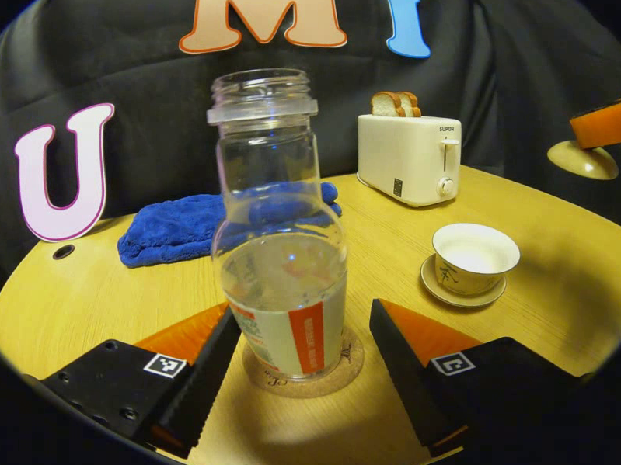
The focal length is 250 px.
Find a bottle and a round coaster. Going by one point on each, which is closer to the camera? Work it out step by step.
Bottle: at (279, 245), depth ~ 8.4 cm
Round coaster: at (279, 385), depth ~ 11.1 cm
Compare the depths: 8.4 < 11.1
Closer to the camera: bottle
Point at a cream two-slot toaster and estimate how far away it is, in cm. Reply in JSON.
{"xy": [407, 144], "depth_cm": 34.2}
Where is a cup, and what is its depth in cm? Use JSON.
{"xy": [476, 257], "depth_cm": 18.4}
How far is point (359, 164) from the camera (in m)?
0.512
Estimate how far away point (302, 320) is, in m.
0.089
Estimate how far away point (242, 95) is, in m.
0.074
